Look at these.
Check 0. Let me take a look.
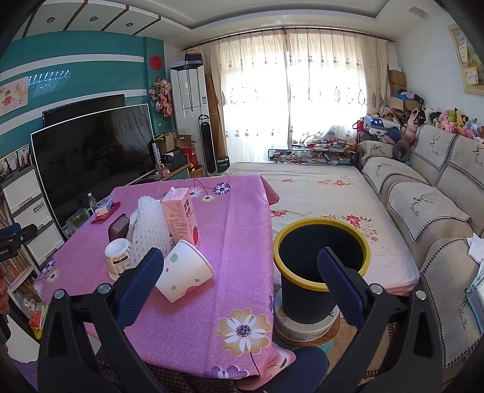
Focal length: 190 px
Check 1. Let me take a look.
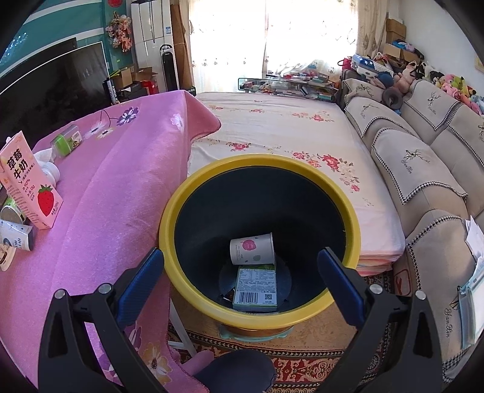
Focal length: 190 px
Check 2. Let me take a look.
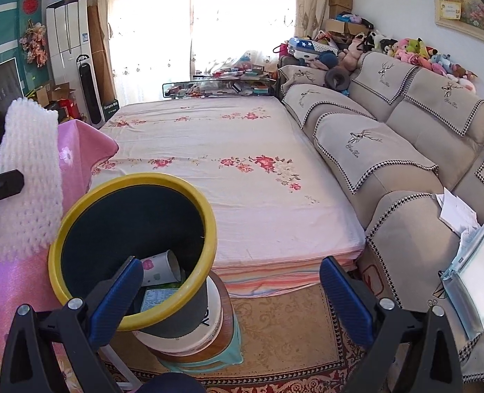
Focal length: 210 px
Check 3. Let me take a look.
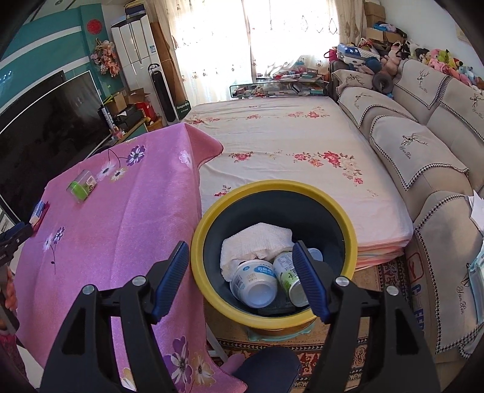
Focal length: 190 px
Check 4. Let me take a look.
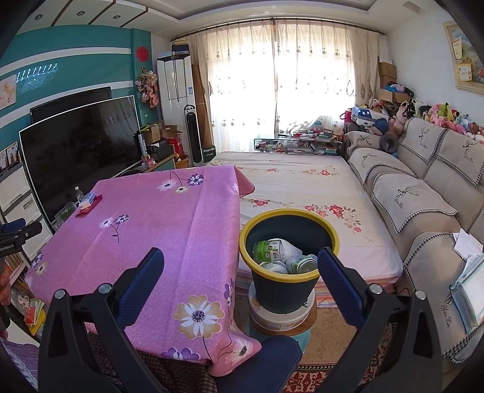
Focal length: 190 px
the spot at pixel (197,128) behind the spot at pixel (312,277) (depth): 82.7 inches
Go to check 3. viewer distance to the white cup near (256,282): 10.5 inches
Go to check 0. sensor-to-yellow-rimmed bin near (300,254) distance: 19.0 inches
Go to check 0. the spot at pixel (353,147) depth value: 88.6 inches
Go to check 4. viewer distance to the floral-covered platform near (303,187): 61.2 inches
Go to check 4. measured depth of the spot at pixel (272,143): 101.6 inches
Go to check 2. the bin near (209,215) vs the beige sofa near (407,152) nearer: The bin
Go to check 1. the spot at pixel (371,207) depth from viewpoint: 30.4 inches
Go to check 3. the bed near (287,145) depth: 47.5 inches
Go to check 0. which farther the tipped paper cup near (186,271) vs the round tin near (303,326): The round tin
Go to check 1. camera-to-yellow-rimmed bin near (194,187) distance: 9.5 inches
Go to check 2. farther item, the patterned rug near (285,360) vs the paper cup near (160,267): The patterned rug
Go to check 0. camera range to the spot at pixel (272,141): 108.5 inches
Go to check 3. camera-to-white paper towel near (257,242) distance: 12.5 inches
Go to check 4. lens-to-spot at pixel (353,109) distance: 74.6 inches
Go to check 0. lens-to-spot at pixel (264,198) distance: 20.0 inches
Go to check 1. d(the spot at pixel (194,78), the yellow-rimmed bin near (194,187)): 106.7 inches
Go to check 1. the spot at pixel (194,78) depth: 88.4 inches
